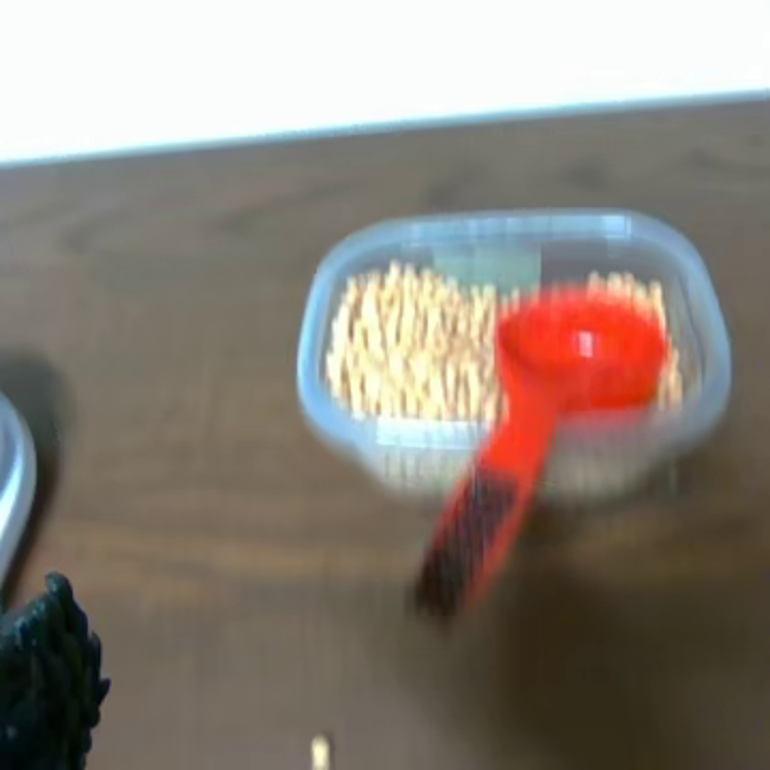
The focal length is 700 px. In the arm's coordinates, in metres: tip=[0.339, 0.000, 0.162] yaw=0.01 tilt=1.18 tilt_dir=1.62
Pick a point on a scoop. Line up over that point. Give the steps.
Scoop: at (578, 341)
Spot straight below the gripper: below the image
Error right in the image ~ 0.055 m
Error up in the image ~ 0.159 m
Image right, in the arm's axes = (cos(yaw), sin(yaw)) = (cos(0.01), sin(0.01)) = (1.000, 0.010)
Image up, in the arm's axes = (-sin(yaw), cos(yaw)) = (-0.010, 1.000)
Move = error right * image right + error up * image up = 0.055 * (1.000, 0.010) + 0.159 * (-0.010, 1.000) = (0.053, 0.160) m
Target = tip + move = (0.339, 0.000) + (0.053, 0.160) = (0.392, 0.160) m
Distance to move = sqrt(0.053**2 + 0.160**2) = 0.169 m
Lined up before the move (within 0.02 m)? 0.169 >= 0.02, so no
